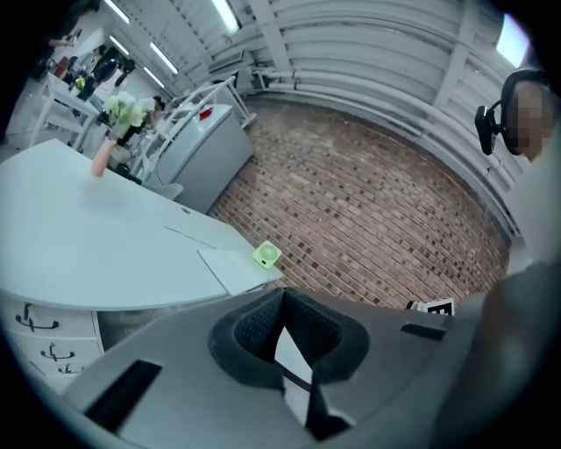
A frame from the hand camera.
Input: Report the point-to-point distance between the point at (263, 141) and the point at (194, 281). (Unit: centimeters)
Output: 161.5
Input: Identify the one closer to the camera: the point at (167, 150) or the point at (303, 345).
Output: point at (303, 345)
Input: Is the gap between the camera and the point at (194, 281) smaller than 20 cm?
Output: no
